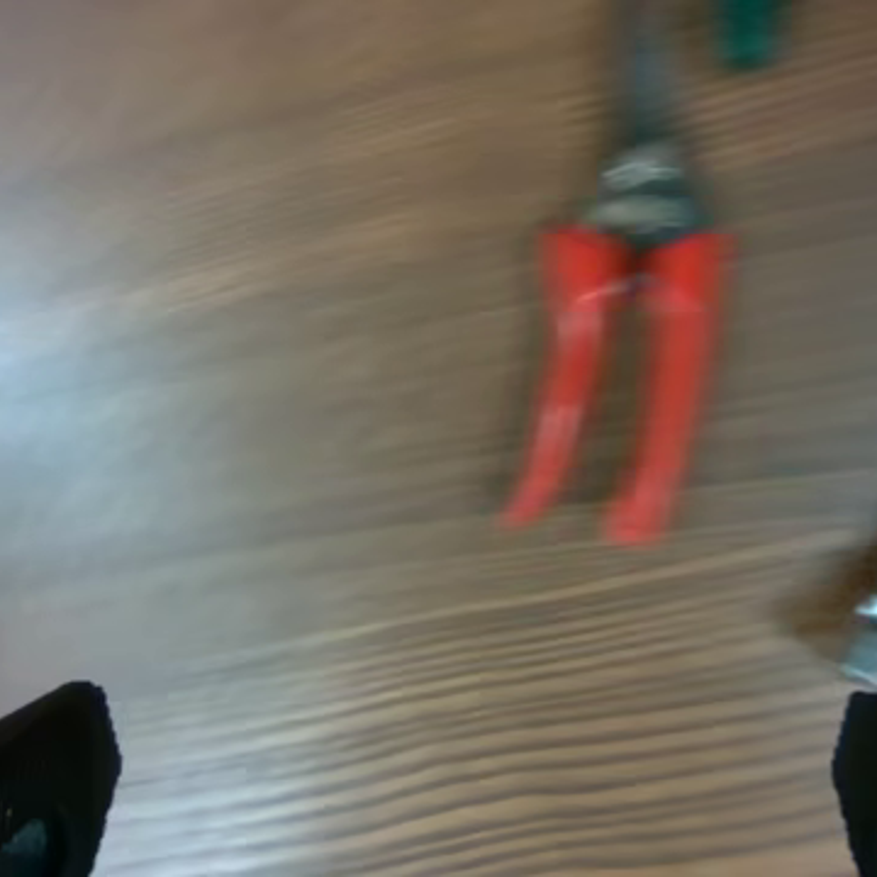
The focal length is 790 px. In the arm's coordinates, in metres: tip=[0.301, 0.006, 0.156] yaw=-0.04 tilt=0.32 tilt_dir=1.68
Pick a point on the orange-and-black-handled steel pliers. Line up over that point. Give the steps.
Orange-and-black-handled steel pliers: at (639, 252)
Spot straight below the gripper: (500, 484)
Gap right in the picture ≈ 0.043 m
Gap up in the picture ≈ 0.075 m
Picture right, in the arm's axes = (cos(yaw), sin(yaw)) = (cos(-0.04), sin(-0.04)) = (0.999, -0.040)
Picture up, in the arm's axes = (-sin(yaw), cos(yaw)) = (0.040, 0.999)
Move = gap right · picture right + gap up · picture up = 0.043 · (0.999, -0.040) + 0.075 · (0.040, 0.999) = (0.046, 0.073) m
Target = tip + move = (0.301, 0.006) + (0.046, 0.073) = (0.347, 0.079) m
Length of the move = √(0.046² + 0.073²) = 0.086 m
Lined up to begin with (within 0.02 m)? 0.086 ≥ 0.02, so no
